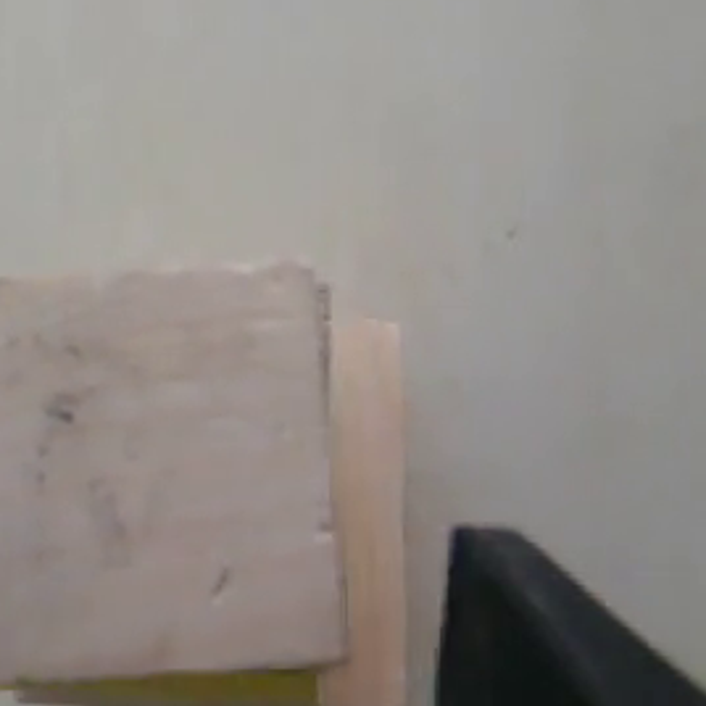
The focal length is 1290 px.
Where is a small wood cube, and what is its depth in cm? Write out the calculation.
Pixel: (122, 435)
Endpoints: (112, 278), (137, 675)
Span in the image = sqrt((137 - 112)**2 + (675 - 278)**2) = 398 px
Physical span ~ 3.9 cm
Depth = focal length * physical span / span in the image = 1290 * 3.9 / 398 = 12.6 cm
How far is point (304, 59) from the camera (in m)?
0.38
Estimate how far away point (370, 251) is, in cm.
36.7
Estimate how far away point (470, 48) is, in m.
0.38
